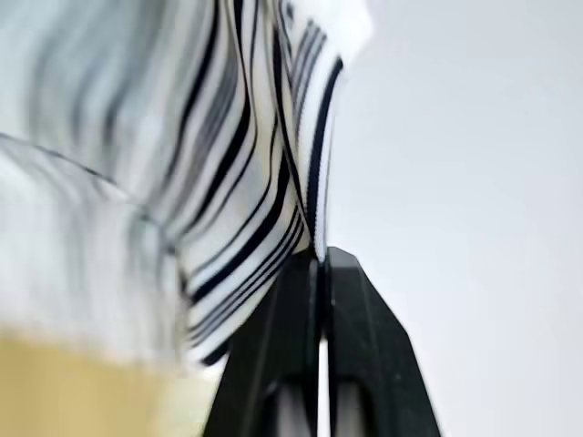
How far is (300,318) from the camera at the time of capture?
0.063 meters

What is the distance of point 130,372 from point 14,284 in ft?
0.227

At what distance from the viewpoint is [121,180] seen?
0.138m

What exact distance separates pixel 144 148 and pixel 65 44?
58 millimetres

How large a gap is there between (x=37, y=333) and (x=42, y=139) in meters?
0.093

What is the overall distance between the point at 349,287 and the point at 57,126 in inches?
6.13

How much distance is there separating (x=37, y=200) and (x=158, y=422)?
4.95 inches

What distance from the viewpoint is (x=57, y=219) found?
133 mm

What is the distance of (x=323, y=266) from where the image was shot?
2.99 inches

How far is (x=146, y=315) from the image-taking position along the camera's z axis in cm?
14.6

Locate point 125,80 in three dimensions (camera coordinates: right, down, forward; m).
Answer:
(-0.083, -0.074, 0.132)

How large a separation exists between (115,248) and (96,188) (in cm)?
3.1

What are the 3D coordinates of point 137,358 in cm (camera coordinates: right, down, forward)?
(-8.5, 6.5, 14.6)

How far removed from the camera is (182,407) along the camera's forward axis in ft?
0.483

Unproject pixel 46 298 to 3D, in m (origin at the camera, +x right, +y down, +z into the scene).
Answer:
(-0.122, 0.031, 0.134)

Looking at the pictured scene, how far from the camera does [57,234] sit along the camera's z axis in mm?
134

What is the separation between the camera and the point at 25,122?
0.417 feet

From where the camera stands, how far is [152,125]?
0.443 feet
